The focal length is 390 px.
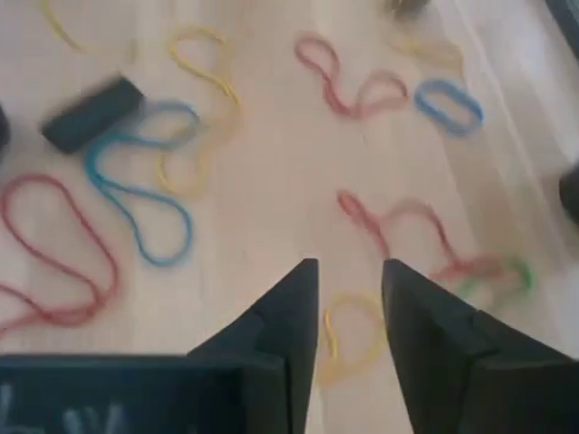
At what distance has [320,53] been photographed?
319 millimetres

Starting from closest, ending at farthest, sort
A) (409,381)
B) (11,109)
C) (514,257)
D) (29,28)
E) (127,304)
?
(409,381), (127,304), (11,109), (29,28), (514,257)

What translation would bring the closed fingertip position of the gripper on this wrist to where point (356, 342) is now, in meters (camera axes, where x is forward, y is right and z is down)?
(0.120, 0.023, 0.056)

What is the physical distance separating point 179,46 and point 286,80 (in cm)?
7.9

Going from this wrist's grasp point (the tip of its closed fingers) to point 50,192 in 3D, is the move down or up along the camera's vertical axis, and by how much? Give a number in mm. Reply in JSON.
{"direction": "up", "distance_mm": 31}

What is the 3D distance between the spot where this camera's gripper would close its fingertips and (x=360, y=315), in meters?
0.137

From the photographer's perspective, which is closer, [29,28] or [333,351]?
[333,351]

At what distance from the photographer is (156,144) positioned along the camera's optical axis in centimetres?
24.4

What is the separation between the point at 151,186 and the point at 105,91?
0.061 m

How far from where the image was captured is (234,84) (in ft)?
0.921

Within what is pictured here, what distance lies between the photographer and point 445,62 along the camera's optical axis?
36.4 centimetres

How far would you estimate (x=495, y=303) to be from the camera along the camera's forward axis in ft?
0.879

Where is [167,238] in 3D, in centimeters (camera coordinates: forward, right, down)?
(22.3, -6.8, 1.2)

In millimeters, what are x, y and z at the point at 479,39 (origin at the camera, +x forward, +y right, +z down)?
(398, 200, -187)

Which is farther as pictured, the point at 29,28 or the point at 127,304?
the point at 29,28

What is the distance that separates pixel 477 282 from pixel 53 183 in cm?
27.3

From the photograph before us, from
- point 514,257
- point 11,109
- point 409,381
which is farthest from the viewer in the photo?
point 514,257

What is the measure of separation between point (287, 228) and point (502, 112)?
25.5cm

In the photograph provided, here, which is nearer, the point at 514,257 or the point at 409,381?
the point at 409,381

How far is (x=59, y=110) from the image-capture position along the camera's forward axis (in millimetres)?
220

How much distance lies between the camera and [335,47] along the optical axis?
328 millimetres

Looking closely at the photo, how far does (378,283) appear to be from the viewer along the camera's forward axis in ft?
0.815

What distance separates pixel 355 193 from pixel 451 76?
179mm

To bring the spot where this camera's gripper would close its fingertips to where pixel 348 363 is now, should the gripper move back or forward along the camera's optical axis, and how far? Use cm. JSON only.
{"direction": "forward", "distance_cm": 11.4}

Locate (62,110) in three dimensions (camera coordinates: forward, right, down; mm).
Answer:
(220, -124, -59)

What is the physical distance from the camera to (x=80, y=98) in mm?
226

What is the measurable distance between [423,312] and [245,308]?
0.520ft
